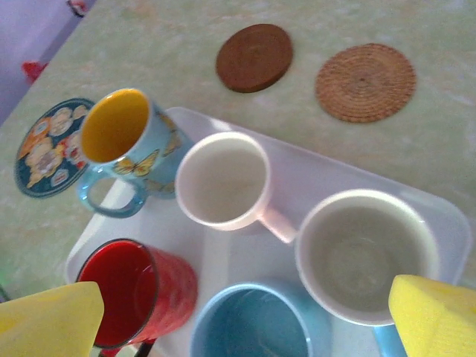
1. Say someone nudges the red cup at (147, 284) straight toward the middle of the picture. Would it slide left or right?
right
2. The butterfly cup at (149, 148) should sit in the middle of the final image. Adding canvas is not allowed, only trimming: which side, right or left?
right
